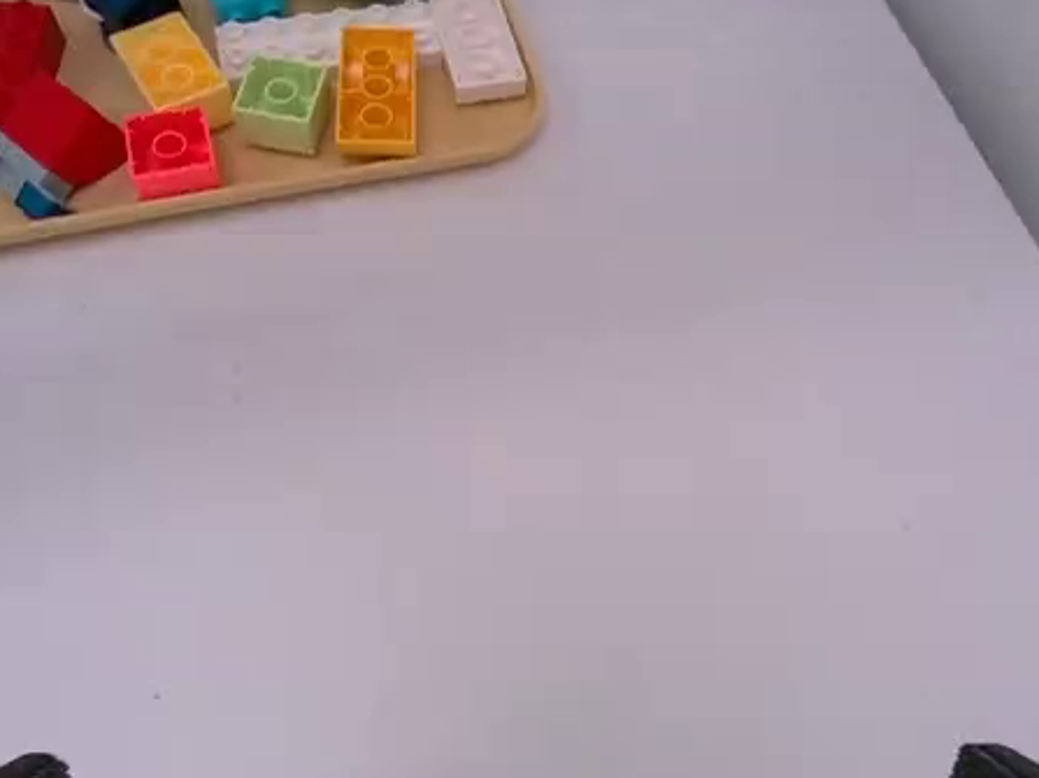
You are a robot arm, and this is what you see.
(1) To grasp the green box near 282,107, what opening width is needed in mm?
Solution: Approximately 37 millimetres.
(2) What's the depth to the green box near 282,107 in mm?
Solution: 372 millimetres.
